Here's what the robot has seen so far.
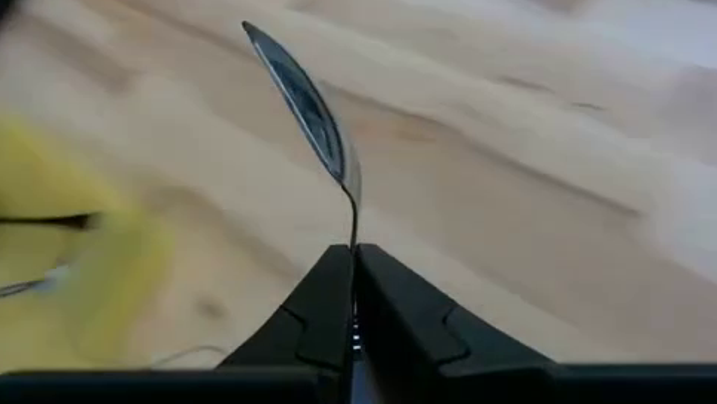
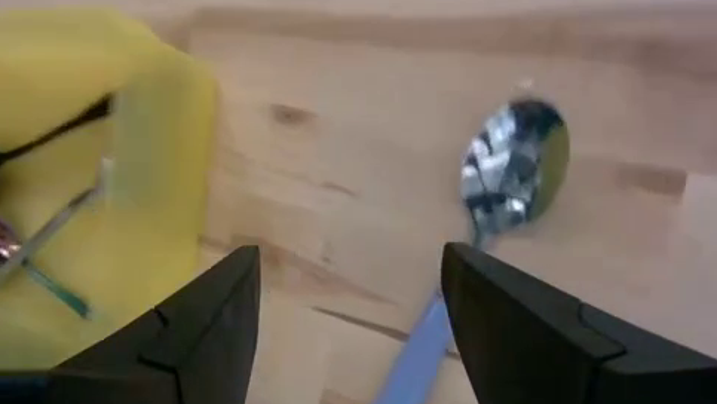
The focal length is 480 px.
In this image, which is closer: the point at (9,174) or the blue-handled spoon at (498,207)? the blue-handled spoon at (498,207)
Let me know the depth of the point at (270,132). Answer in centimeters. 23.2 cm
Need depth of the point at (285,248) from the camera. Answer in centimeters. 23.2 cm
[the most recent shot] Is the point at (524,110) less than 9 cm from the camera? no
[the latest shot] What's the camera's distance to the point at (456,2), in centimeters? 20.1 cm
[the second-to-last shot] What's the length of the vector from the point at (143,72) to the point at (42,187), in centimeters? 11.1 cm
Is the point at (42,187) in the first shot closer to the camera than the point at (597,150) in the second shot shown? no
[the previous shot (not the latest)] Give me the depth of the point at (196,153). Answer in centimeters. 30.1 cm
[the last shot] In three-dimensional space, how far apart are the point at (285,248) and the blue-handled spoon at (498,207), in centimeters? 9.8 cm
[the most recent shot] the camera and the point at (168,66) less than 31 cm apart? yes
